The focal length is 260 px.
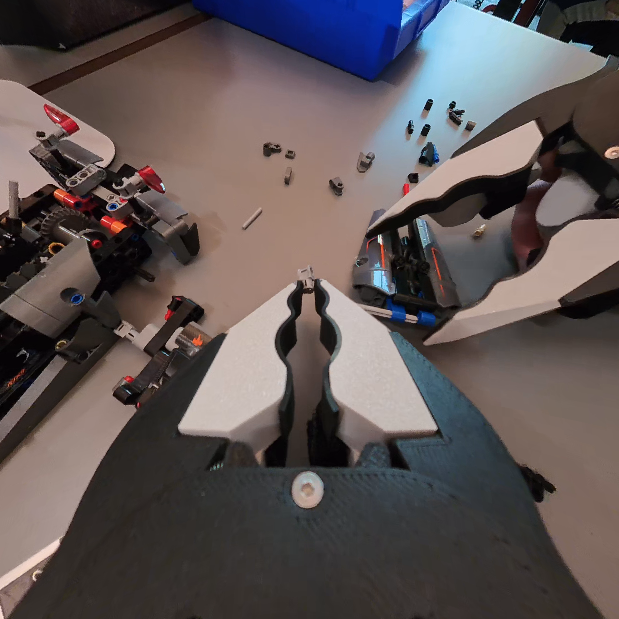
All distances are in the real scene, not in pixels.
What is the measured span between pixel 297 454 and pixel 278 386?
0.298 feet

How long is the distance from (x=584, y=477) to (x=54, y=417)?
11.86 inches

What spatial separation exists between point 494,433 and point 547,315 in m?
0.19

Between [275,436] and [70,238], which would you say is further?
[70,238]

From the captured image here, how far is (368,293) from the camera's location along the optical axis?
16.8 cm

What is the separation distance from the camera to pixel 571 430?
16.2cm

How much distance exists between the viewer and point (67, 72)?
263 millimetres

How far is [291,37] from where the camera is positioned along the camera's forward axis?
308 millimetres

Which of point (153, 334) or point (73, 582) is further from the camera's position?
point (153, 334)

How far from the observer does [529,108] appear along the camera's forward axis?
140 millimetres

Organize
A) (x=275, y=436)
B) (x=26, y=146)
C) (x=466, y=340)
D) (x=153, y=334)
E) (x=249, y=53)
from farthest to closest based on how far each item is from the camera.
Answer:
(x=249, y=53)
(x=26, y=146)
(x=466, y=340)
(x=153, y=334)
(x=275, y=436)

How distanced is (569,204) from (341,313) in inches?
5.61

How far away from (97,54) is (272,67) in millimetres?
187

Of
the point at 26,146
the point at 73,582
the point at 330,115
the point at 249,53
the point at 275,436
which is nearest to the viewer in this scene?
the point at 73,582

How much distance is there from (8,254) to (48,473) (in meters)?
0.12

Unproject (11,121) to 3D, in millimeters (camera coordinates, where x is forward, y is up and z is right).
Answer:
(222, 161, -255)

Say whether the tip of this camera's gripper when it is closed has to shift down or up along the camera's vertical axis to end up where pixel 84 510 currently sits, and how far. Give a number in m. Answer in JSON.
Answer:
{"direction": "down", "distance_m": 0.054}

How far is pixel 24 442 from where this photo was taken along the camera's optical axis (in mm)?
135

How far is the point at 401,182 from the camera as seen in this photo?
0.24m

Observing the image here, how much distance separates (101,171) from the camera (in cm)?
17.4

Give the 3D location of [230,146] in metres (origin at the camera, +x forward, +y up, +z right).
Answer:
(0.240, 0.151, -0.073)

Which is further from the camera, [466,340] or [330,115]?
[330,115]

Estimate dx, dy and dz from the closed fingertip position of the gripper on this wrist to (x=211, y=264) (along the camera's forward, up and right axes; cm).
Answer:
(3.7, 1.7, -7.1)

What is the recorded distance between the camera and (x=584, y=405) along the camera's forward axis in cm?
16.9

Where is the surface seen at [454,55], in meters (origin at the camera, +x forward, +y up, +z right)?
(0.350, 0.343, 0.195)

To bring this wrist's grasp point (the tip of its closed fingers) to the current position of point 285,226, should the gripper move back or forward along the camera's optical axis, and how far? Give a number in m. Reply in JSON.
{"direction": "forward", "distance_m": 0.056}

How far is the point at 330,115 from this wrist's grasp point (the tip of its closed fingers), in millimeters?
225
